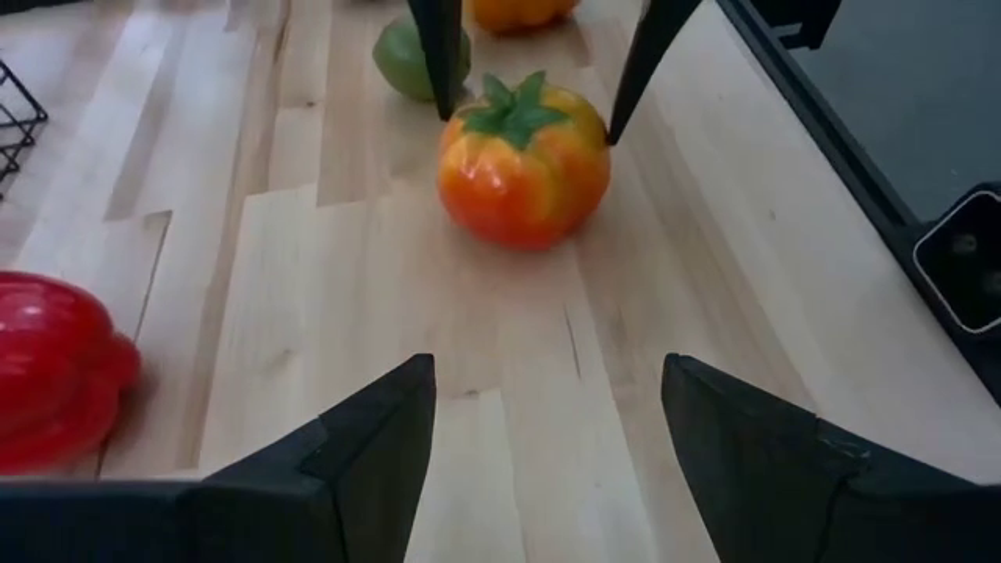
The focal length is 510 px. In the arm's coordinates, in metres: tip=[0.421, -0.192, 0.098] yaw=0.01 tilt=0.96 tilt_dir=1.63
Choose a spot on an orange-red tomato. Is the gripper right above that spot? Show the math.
Orange-red tomato: at (526, 163)
Going straight down, the gripper lands at: (552, 487)
Gap right in the image: about -0.005 m
Gap up in the image: about 0.112 m
Image right, in the arm's axes = (cos(yaw), sin(yaw)) = (cos(0.01), sin(0.01)) = (1.000, 0.010)
Image up, in the arm's axes = (-sin(yaw), cos(yaw)) = (-0.010, 1.000)
Move = gap right * image right + gap up * image up = -0.005 * (1.000, 0.010) + 0.112 * (-0.010, 1.000) = (-0.006, 0.112) m
Target = tip + move = (0.421, -0.192) + (-0.006, 0.112) = (0.415, -0.080) m
Length of the move = sqrt((-0.006)^2 + 0.112^2) = 0.112 m
Lined up (within 0.02 m)? 0.112 >= 0.02, so no
